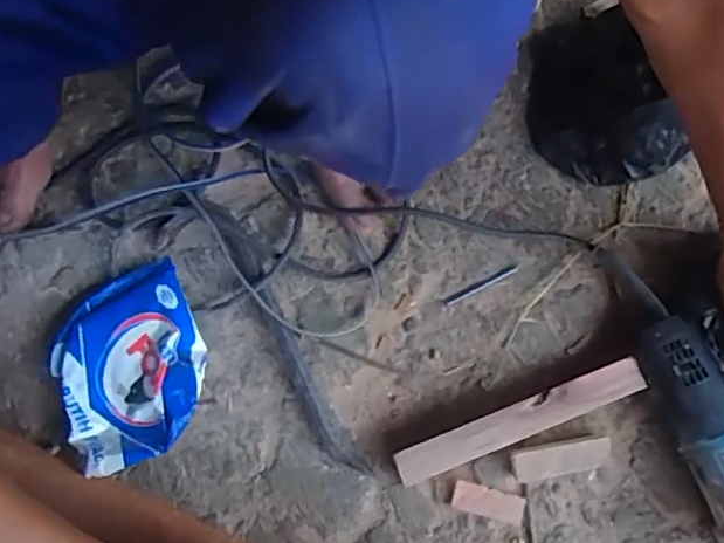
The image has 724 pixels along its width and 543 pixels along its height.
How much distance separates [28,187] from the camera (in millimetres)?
597

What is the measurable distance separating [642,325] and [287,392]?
1.044ft

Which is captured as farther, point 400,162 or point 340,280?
point 340,280

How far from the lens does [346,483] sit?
0.56 meters

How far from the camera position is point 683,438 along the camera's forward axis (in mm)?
527

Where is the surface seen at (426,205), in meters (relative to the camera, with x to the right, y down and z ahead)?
(0.061, -0.062, 0.626)

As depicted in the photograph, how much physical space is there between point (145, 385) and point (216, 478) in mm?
100

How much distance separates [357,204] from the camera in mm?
609

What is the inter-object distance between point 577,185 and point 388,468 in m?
0.32

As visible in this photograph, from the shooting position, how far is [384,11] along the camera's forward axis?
229 millimetres

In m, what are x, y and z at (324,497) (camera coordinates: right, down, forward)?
(-0.032, 0.195, 0.560)

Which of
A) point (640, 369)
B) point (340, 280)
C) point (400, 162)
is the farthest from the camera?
point (340, 280)

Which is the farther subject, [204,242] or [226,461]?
[204,242]

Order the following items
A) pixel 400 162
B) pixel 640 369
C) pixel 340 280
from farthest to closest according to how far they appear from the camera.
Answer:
pixel 340 280
pixel 640 369
pixel 400 162

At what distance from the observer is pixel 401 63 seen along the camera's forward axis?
0.783 ft

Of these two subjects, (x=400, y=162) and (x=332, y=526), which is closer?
(x=400, y=162)

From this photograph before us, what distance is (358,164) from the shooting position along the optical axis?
283 mm

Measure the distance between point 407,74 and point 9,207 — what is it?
0.48m

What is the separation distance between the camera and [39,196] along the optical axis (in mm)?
619

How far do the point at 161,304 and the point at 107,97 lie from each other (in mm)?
220

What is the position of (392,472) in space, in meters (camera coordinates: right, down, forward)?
(0.027, 0.176, 0.572)

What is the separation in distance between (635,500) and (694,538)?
5.7cm

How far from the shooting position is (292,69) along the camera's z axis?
0.24 meters
